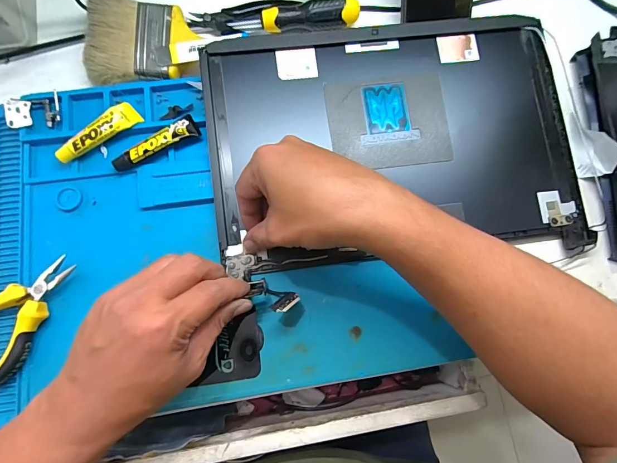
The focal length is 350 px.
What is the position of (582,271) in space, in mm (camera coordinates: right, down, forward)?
(275, 41, 347)

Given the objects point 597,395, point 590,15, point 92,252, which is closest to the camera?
point 597,395

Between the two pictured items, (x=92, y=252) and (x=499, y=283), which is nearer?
(x=499, y=283)

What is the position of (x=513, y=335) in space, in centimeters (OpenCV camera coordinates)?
(12.9, 6.6, 21.7)

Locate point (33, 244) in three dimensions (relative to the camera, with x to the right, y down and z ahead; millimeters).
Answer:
(-254, 13, 328)

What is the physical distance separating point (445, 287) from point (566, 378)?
0.289 ft

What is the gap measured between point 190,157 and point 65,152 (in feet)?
0.37

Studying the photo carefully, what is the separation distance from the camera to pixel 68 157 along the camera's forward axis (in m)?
0.34

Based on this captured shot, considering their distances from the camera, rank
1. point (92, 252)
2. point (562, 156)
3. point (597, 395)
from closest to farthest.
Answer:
1. point (597, 395)
2. point (92, 252)
3. point (562, 156)

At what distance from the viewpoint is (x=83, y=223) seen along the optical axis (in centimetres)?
33.5

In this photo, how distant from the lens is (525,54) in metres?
0.38

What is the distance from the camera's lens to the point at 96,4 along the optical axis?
0.36m

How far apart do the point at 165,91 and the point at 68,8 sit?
0.17m

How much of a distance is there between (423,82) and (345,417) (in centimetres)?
34.5

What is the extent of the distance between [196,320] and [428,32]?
1.201ft

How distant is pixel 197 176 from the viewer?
350mm

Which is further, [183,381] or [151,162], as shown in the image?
[151,162]

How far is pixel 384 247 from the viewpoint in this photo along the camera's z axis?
0.23 metres

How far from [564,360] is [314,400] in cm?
25.9

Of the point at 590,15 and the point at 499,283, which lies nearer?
the point at 499,283

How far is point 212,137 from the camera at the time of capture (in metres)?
0.35

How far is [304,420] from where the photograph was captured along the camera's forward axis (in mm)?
339

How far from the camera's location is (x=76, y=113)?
0.36 meters
